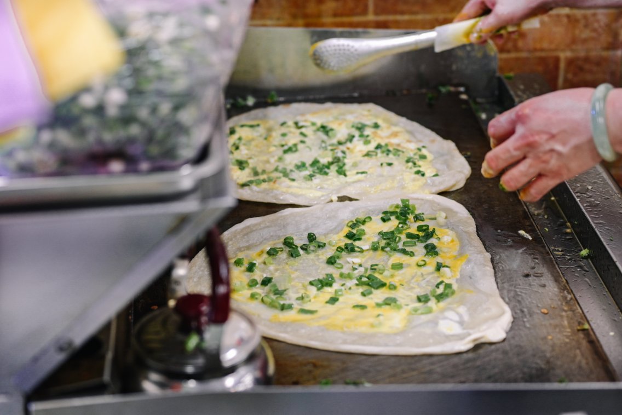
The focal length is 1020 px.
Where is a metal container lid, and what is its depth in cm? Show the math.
Location: (193, 340)
Edge pixels: (133, 339), (259, 339)
Size in the image = 259 − 133 = 126 px
Actual size ≈ 10.0 cm
Depth = focal length × actual size ÷ size in the image = 1020 × 10.0 ÷ 126 = 81.0 cm
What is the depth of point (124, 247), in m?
0.757
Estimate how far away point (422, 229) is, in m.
1.091
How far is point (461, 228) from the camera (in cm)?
110.2
